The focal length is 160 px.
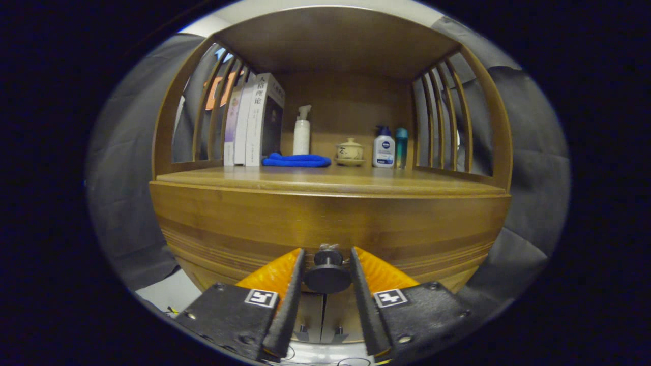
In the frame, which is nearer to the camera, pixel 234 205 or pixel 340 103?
pixel 234 205

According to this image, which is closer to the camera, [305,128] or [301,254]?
[301,254]

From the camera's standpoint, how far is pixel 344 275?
0.110 meters

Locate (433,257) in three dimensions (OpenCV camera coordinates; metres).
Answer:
(0.130, 0.104, 0.157)

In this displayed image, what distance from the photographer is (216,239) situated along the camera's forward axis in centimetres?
15.0

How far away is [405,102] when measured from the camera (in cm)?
45.6

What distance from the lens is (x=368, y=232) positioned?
0.476 feet

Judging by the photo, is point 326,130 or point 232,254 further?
point 326,130

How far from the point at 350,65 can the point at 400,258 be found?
0.578 metres

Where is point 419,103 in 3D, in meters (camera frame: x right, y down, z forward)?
(0.287, -0.301, 0.402)

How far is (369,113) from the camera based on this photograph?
0.466 meters

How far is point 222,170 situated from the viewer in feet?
0.772

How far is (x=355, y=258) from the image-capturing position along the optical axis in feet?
0.401

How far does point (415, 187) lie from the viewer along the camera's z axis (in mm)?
145

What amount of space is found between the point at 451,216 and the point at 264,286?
0.639 feet

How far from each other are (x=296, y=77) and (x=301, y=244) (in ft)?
1.898

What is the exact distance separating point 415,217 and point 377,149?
353 millimetres

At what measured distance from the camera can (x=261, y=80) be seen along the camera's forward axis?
0.292m

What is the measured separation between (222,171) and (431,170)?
1.542ft

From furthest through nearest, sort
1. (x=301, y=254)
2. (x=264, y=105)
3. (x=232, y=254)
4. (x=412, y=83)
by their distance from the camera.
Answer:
(x=412, y=83), (x=264, y=105), (x=232, y=254), (x=301, y=254)

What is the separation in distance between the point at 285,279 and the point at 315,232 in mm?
63

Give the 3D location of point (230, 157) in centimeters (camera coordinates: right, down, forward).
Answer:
(-24.1, -7.7, 33.7)

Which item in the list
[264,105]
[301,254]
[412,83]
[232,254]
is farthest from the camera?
[412,83]
